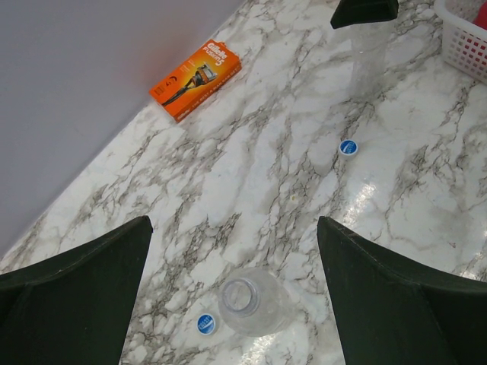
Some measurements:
Someone ordered these by distance from the lens, farthest first: the uncapped bottle at (x=246, y=303), then the loose cap at (x=204, y=324). Is that correct or wrong? wrong
Suppose someone insists the uncapped bottle at (x=246, y=303) is not closer to the camera than the loose cap at (x=204, y=324). Are they wrong or right? wrong
